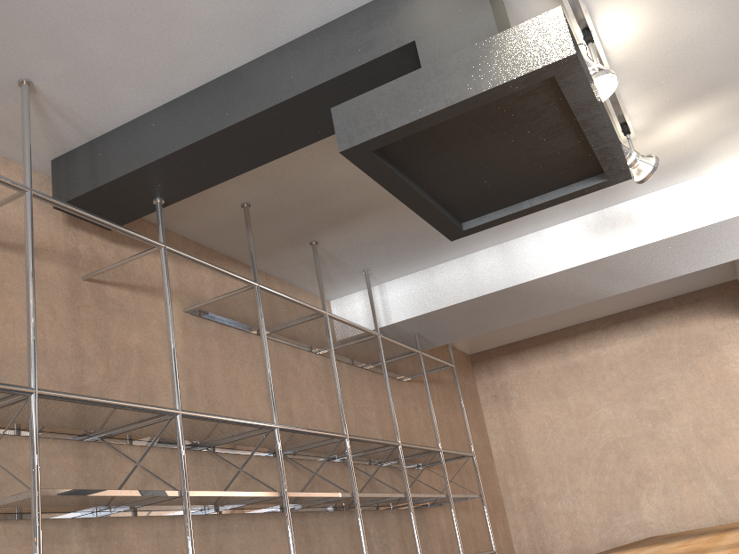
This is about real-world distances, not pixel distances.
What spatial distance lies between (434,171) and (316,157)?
100 cm

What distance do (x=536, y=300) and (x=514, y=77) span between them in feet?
9.37

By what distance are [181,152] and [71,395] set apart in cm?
82

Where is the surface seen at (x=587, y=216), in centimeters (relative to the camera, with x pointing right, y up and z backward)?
(110, 31, -402)

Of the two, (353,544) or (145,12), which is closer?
(145,12)

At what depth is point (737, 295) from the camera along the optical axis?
596cm

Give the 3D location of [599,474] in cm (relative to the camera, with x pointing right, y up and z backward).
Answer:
(176, -151, -608)

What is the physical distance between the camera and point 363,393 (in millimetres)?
4598

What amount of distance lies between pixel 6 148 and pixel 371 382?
271cm

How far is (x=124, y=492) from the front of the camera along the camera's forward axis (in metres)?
2.14

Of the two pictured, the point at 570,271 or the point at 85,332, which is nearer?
the point at 85,332

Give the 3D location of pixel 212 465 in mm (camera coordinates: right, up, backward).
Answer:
(-622, -749, -3117)

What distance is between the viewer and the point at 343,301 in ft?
14.9

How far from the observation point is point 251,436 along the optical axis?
2.98 m

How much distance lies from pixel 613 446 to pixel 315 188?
3.90 metres

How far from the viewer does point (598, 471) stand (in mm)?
6089

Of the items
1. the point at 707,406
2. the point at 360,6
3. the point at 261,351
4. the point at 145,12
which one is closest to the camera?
the point at 145,12

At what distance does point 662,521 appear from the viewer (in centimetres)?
582

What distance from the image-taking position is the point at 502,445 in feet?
21.2

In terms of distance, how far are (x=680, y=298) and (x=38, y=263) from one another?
4.97 m

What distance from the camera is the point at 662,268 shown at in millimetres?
4277

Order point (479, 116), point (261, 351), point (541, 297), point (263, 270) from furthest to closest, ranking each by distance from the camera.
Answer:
1. point (541, 297)
2. point (263, 270)
3. point (261, 351)
4. point (479, 116)
